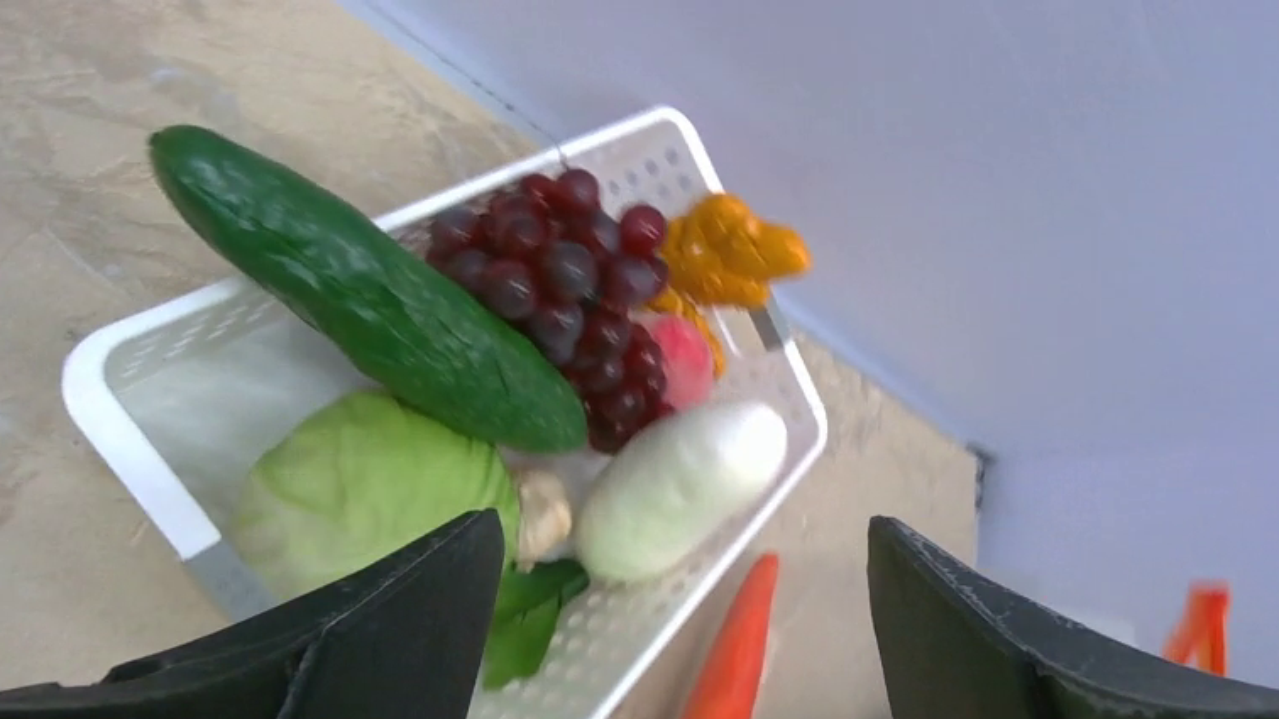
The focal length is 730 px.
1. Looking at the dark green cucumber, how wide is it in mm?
35
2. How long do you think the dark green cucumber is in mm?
161
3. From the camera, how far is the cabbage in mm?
243
